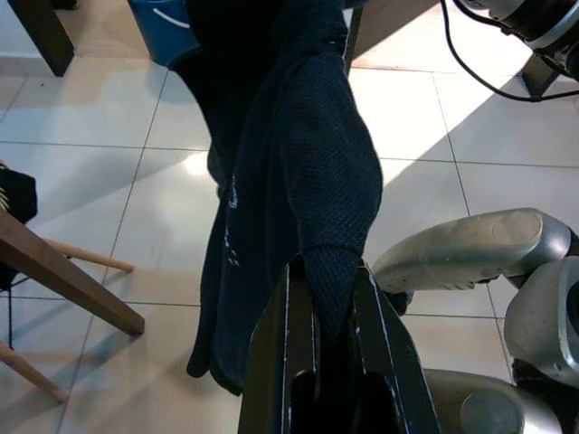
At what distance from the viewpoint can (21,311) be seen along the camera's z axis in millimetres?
958

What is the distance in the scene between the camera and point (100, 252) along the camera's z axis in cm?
104.3

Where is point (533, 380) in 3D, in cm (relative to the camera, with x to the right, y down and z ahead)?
(22.7, 15.4, 33.9)

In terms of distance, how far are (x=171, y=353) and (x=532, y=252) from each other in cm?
84.8

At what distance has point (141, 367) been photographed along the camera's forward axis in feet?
3.001

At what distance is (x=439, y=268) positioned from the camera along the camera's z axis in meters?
0.497

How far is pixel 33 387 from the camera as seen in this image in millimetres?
880

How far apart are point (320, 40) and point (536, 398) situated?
369 millimetres

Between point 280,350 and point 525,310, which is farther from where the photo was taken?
point 525,310

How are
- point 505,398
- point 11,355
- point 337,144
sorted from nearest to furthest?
1. point 337,144
2. point 505,398
3. point 11,355

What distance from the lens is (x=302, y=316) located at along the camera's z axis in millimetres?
72

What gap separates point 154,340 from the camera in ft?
3.108

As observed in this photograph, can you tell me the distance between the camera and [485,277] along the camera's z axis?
1.461 feet

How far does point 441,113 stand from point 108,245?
1.280m

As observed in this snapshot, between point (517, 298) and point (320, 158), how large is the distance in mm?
384

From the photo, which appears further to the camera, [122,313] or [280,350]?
[122,313]

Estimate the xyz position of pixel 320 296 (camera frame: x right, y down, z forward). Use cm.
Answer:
(0.6, 1.7, 7.7)

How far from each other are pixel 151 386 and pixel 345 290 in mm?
981

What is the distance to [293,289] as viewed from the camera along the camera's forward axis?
0.078m

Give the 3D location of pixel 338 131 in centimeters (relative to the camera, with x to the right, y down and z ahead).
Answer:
(1.3, -2.4, 10.4)

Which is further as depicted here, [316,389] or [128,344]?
[128,344]

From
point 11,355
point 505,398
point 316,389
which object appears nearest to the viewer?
point 316,389
